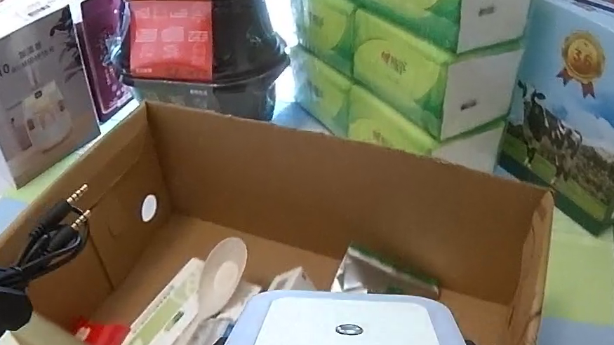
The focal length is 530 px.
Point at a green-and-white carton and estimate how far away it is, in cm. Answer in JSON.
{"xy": [450, 95], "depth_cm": 41.3}
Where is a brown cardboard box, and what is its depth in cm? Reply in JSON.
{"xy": [302, 196], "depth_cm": 42.0}
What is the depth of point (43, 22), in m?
0.46
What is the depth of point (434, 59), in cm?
40.1
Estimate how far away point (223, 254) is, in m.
0.40
